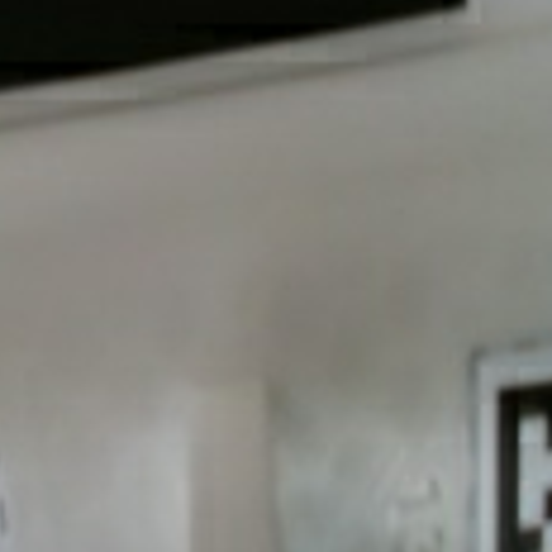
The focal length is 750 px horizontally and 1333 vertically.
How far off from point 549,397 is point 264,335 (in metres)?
0.029

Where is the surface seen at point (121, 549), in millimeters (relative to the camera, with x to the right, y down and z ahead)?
(-16, 16, 79)

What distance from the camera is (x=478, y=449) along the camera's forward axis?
3.12 inches

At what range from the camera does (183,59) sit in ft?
0.258

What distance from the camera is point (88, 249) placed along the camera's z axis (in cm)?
7.1

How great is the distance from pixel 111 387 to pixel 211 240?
0.044 feet

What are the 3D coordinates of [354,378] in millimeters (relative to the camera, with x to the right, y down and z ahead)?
(8, 6, 76)

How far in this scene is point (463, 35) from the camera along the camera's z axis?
0.236ft

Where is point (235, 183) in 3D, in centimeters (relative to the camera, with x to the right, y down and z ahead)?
(-0.4, -0.5, 7.1)

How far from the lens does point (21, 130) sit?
0.226 feet

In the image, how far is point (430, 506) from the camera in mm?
81

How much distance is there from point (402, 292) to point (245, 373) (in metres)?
0.016

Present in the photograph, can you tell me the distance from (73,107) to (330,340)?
0.093ft

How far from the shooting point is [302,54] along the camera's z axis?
74 millimetres

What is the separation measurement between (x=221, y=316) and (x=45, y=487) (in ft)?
0.070

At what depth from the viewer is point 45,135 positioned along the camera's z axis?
0.069 m

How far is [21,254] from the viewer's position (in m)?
0.071
